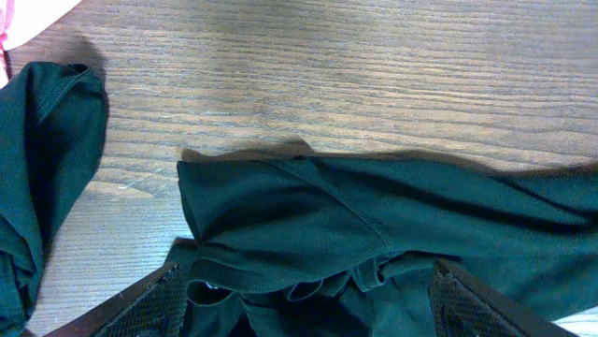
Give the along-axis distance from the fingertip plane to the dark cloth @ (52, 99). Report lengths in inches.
5.0 in
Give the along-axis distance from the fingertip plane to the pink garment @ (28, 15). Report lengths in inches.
7.4 in
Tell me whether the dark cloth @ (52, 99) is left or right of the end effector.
left
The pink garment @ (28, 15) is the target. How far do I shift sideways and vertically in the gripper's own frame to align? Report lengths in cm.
left by 20.9 cm, up by 7.6 cm
